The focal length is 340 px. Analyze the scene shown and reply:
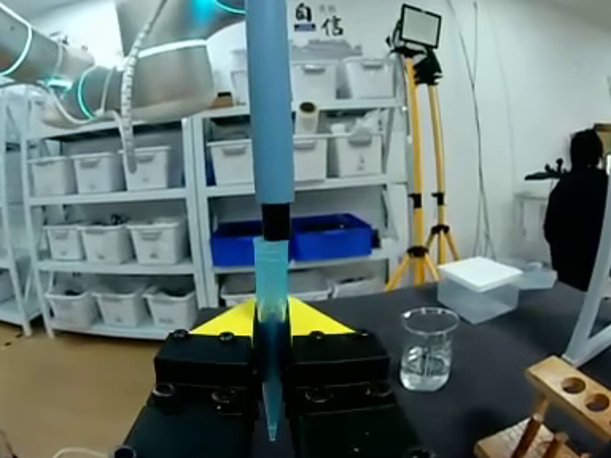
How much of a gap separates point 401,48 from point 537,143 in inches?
72.46

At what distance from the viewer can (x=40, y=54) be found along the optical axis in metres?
0.378

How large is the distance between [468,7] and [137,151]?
2.837 m

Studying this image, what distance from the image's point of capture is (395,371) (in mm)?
385

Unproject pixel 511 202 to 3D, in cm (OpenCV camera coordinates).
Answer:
(174.8, -15.5, 245.7)

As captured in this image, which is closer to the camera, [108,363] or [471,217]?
[108,363]

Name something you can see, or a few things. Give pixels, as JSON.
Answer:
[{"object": "blue shaft", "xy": [264, 46]}]

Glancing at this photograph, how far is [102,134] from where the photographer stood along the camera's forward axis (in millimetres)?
1893

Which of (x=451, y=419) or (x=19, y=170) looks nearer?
(x=451, y=419)

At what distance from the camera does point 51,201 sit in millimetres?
1596

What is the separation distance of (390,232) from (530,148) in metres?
1.575

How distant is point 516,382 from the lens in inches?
11.86

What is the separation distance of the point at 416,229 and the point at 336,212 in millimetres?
712

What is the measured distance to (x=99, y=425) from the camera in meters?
1.066

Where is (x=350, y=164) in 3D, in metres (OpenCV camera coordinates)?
(0.243, -0.337, 1.749)

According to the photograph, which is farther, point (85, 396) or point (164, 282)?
point (164, 282)

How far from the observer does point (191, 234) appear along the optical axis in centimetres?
172.1

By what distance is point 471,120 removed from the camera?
2.320 m
